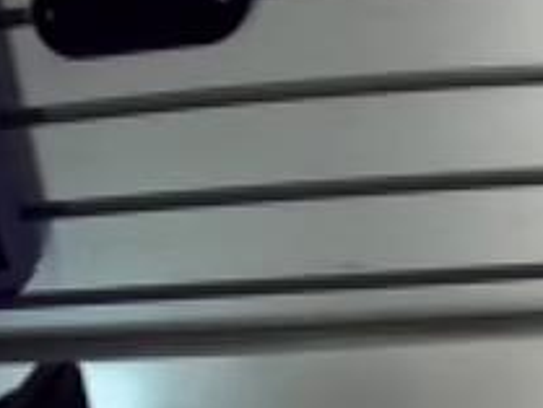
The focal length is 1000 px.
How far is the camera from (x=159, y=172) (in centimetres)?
48.7

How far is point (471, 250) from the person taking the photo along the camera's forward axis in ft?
1.564

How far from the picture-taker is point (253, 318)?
0.512m

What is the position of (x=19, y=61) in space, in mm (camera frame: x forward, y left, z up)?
(475, 125, 70)

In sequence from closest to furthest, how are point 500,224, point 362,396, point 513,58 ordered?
point 513,58
point 500,224
point 362,396

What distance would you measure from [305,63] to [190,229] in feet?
0.339

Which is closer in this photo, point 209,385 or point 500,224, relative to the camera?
point 500,224

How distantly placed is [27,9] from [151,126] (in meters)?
0.085

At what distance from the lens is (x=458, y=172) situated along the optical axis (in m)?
0.466

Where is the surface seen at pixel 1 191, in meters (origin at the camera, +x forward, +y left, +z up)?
(0.481, 0.135, 0.008)

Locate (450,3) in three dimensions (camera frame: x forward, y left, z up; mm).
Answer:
(431, -77, 89)

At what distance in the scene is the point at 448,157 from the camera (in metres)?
0.459

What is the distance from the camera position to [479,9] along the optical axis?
0.430 meters

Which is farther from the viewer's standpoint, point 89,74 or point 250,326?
point 250,326

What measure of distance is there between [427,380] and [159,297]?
0.476 feet

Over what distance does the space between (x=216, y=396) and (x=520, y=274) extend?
0.172 m

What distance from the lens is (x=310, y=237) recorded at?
1.598ft

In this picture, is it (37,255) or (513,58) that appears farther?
(37,255)

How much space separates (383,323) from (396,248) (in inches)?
1.71

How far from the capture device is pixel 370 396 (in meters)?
0.508

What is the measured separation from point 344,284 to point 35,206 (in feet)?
0.547

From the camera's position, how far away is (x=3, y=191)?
481 mm

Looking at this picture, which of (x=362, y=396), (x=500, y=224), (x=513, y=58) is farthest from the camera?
(x=362, y=396)
